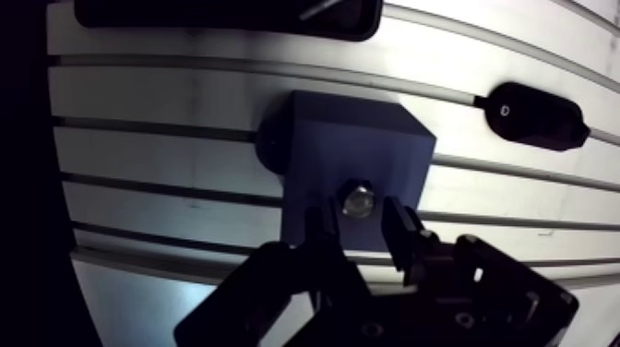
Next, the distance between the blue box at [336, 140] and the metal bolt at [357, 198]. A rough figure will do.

3 centimetres

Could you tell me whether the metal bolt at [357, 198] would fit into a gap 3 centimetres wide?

yep

